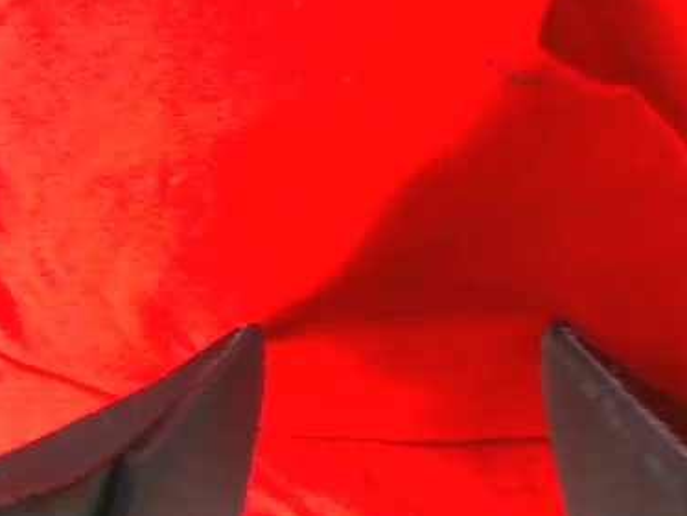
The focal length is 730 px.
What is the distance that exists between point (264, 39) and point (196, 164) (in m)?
0.031

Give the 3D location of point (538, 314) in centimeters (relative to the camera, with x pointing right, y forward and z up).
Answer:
(3.8, 13.9, -1.1)

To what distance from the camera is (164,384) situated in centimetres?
11.2

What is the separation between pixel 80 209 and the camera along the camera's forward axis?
163mm

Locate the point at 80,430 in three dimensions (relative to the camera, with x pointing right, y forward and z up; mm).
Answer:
(-33, 94, -22)

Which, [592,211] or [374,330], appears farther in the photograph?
[374,330]

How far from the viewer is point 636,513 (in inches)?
3.48

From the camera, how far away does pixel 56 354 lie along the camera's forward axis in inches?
7.23

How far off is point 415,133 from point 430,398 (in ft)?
0.186

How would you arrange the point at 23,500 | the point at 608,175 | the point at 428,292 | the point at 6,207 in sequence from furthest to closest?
the point at 6,207 → the point at 428,292 → the point at 608,175 → the point at 23,500

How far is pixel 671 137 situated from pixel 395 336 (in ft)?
0.216

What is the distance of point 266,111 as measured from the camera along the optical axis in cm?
14.0

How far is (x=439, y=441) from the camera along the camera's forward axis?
6.18 inches

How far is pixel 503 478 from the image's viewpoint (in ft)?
0.503

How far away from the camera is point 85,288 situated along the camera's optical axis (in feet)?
0.562

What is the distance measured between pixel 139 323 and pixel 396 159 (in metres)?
0.076

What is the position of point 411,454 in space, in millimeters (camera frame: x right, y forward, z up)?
(15, 159, -43)

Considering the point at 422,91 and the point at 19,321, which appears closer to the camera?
the point at 422,91

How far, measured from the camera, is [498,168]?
0.128 m

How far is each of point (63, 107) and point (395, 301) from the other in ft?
0.258

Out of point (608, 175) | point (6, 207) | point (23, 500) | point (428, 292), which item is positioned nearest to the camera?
point (23, 500)

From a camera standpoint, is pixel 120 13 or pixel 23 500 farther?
pixel 120 13

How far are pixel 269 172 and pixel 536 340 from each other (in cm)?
6.2
